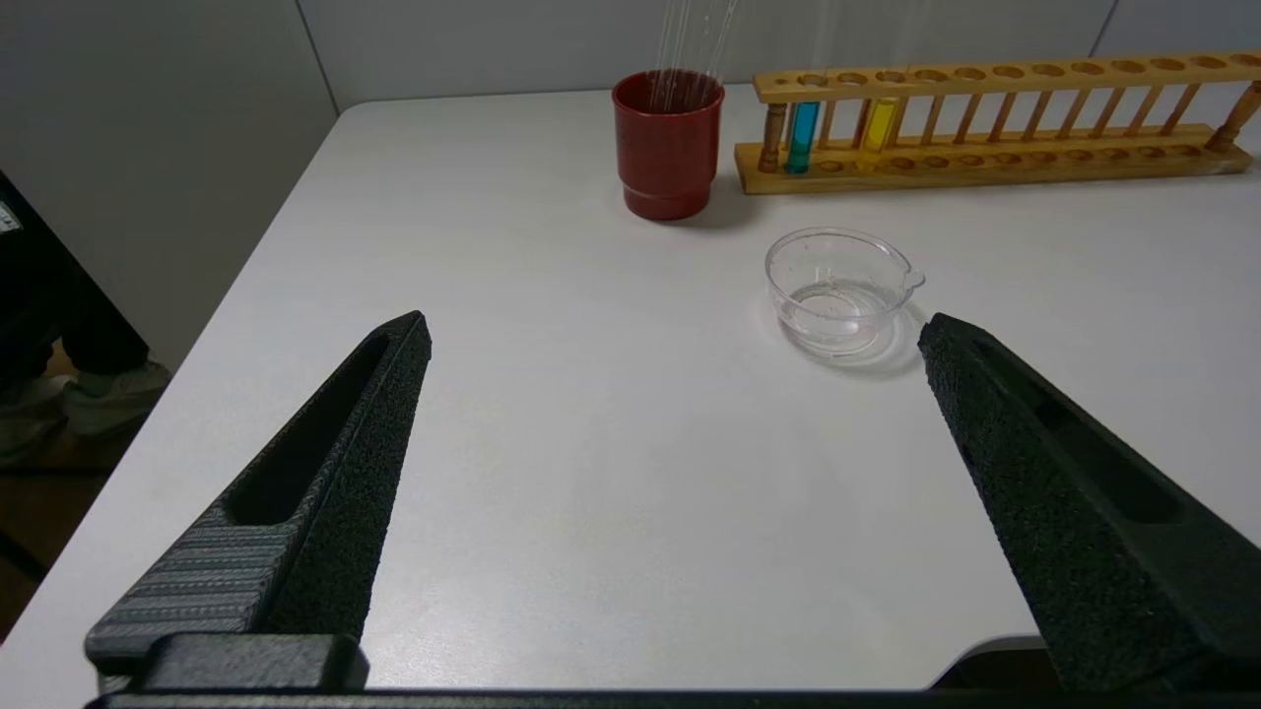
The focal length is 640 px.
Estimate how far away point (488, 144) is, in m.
0.58
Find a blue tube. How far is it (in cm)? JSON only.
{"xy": [808, 109], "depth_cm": 48.1}
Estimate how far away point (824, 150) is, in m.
0.52
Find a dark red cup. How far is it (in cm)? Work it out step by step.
Position in the image: (667, 139)
Endpoints: (617, 147), (717, 144)
Size in the image = sqrt((717 - 617)^2 + (147 - 144)^2) = 100 px
Real size ≈ 7.3 cm
Depth = focal length * real size / size in the image = 640 * 7.3 / 100 = 46.7 cm
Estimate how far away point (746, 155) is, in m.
0.53
